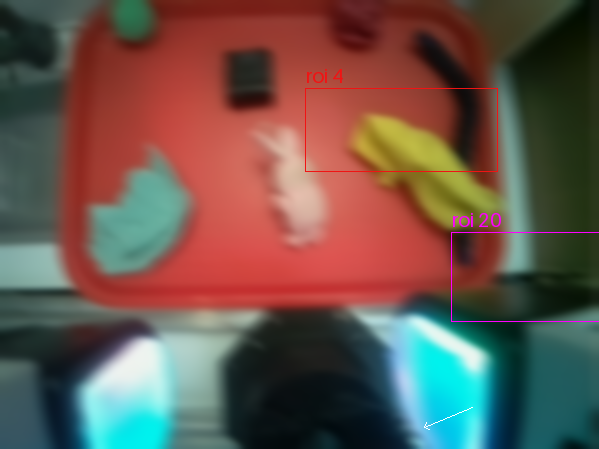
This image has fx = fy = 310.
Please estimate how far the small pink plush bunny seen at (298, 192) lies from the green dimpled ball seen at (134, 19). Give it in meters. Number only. 0.225
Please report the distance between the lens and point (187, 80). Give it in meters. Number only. 0.292
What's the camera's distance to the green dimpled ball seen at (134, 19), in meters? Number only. 0.270
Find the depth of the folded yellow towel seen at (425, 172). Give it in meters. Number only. 0.246
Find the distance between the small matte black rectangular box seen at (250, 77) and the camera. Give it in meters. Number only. 0.270
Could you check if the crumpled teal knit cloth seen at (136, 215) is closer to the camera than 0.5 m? Yes
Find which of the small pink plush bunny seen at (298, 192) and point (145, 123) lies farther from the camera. point (145, 123)
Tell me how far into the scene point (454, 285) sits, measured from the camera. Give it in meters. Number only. 0.275
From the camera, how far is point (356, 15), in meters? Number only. 0.269
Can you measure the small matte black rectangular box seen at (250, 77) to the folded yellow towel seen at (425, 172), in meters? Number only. 0.172
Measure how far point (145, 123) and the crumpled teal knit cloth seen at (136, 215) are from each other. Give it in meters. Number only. 0.090
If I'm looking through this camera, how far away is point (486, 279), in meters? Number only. 0.271
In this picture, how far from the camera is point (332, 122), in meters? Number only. 0.290
